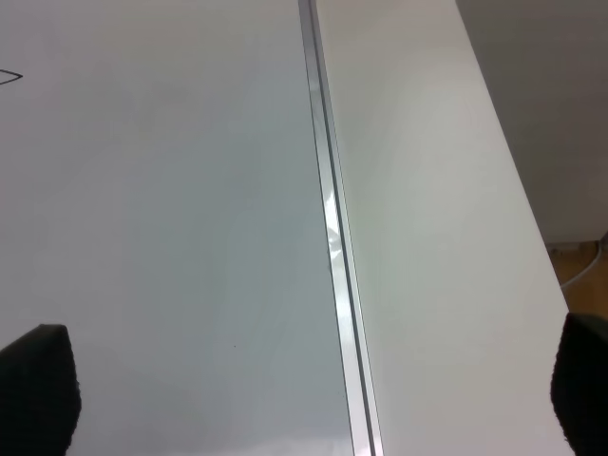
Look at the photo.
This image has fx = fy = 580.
would 500 mm of forward travel leave the gripper short of the whiteboard located at (163, 225)
no
Does the end effector need a leftward or rightward shift to align with the whiteboard located at (163, 225)?
left
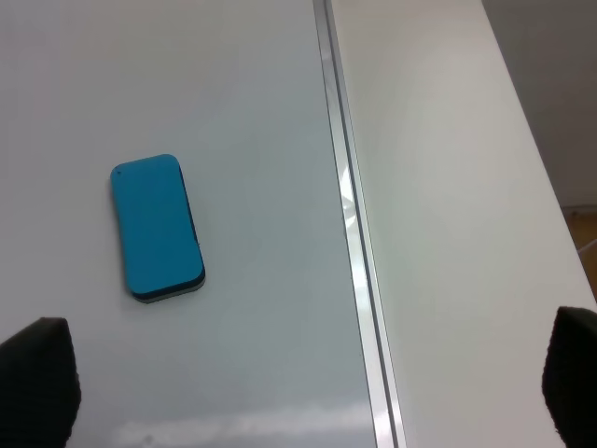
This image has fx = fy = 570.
would 300 mm of forward travel leave the gripper short of the whiteboard located at (245, 361)
no
Does the end effector need a leftward or rightward shift to align with the whiteboard located at (245, 361)?
left
